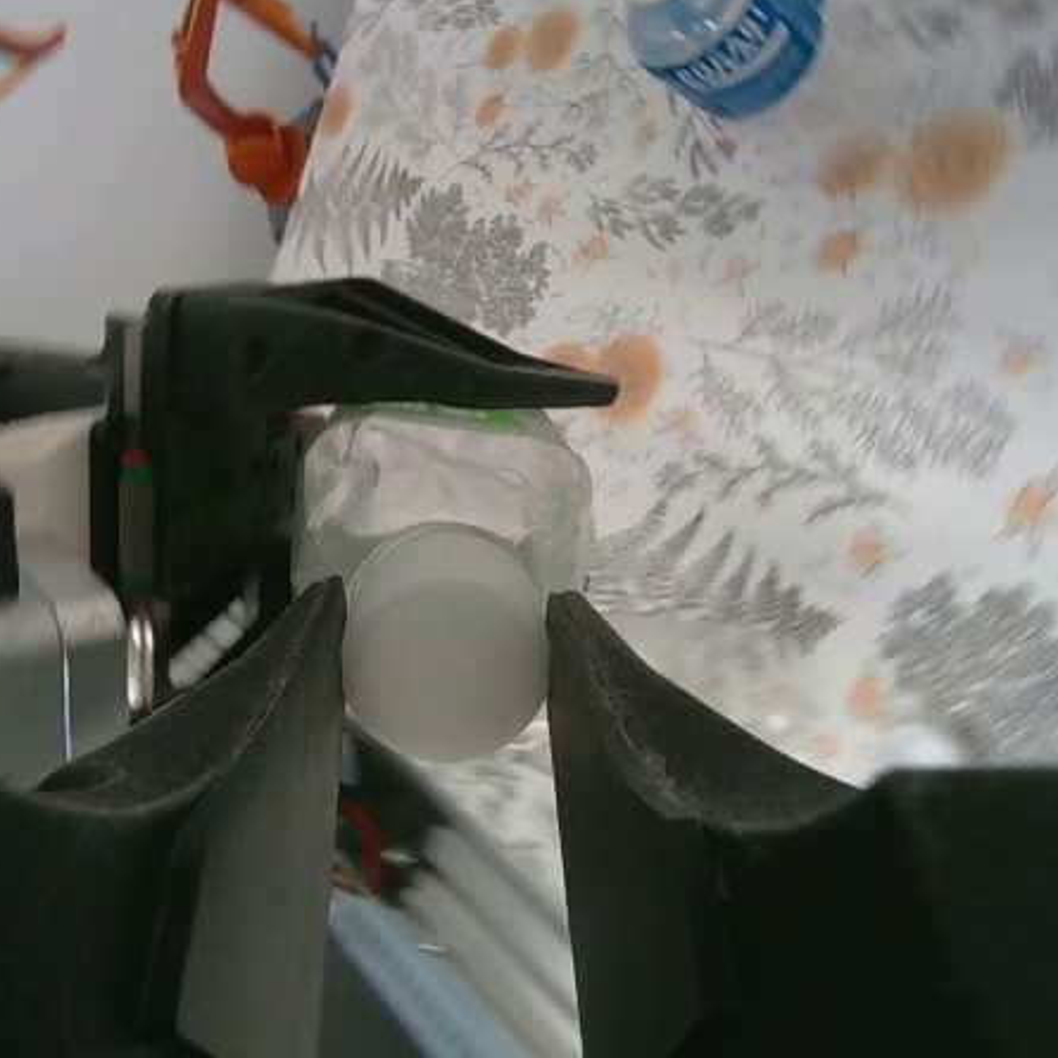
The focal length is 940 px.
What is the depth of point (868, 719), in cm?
37.3
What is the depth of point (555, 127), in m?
0.539
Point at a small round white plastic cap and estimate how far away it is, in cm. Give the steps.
Pixel: (443, 655)
Opposite edges: (445, 526), (445, 759)
Apparent span = 759 − 526 = 233 px
True span ≈ 3.6 cm
Depth = focal length × true span / apparent span = 940 × 3.6 / 233 = 14.5 cm
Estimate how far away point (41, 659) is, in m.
0.127
